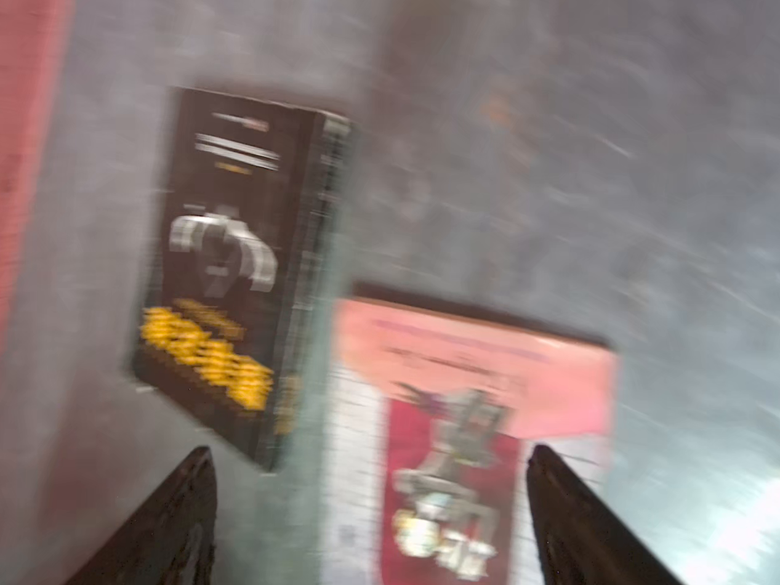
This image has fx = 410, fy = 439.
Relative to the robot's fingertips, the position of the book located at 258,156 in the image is higher.
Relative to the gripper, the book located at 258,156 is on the left.
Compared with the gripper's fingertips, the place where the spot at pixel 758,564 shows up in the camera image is lower.
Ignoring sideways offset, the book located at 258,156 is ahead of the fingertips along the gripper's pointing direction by 19.4cm.
